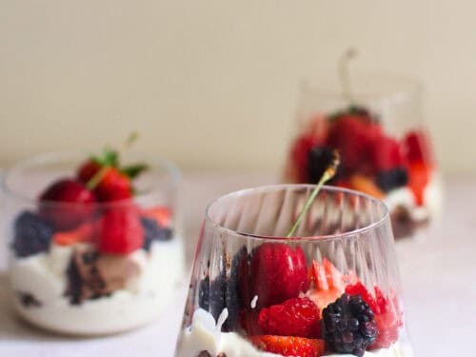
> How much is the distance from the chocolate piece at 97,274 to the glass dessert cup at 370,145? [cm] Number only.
15.9
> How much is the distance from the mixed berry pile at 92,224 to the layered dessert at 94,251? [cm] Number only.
1.4
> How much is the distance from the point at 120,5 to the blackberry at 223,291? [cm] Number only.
38.8
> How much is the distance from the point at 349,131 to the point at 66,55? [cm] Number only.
24.6
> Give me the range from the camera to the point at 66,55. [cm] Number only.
88.3
